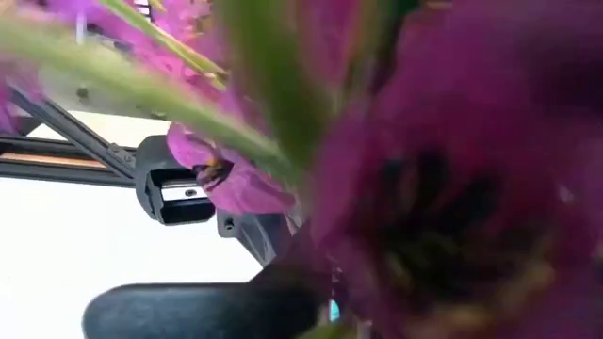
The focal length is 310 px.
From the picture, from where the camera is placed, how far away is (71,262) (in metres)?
0.328

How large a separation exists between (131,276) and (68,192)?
0.172 meters

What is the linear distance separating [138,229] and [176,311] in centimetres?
39.1

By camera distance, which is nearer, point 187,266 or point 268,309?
point 268,309

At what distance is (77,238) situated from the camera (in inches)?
13.85

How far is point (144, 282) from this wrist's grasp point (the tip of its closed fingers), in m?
0.295

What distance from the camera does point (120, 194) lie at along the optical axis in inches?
16.25

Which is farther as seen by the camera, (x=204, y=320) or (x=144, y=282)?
(x=144, y=282)

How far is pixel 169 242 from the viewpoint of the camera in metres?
0.366

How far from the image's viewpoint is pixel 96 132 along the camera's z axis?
40.0cm

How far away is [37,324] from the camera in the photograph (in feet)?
0.910

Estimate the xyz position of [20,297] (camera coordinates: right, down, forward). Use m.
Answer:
(-0.271, 0.125, 0.294)

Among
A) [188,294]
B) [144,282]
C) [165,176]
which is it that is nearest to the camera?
[188,294]

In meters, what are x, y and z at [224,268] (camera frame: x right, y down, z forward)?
(-0.087, 0.115, 0.348)

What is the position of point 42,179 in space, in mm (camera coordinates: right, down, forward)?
(-354, 15, 415)

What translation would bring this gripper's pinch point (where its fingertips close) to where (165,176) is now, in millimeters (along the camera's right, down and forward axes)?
(-80, -14, 47)

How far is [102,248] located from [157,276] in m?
0.078

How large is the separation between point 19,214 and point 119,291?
0.465 m

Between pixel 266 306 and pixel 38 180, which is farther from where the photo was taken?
pixel 38 180

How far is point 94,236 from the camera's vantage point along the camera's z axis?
357mm

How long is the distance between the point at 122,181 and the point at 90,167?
0.048 meters

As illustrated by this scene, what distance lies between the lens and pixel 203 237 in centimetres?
37.7

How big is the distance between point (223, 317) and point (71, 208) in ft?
1.477

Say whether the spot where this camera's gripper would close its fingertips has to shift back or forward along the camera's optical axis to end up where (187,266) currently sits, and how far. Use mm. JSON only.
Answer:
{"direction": "forward", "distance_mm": 235}

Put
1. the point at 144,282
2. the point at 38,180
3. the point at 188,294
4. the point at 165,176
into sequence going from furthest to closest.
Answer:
the point at 38,180 → the point at 144,282 → the point at 165,176 → the point at 188,294

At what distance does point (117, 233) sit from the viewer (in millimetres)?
366
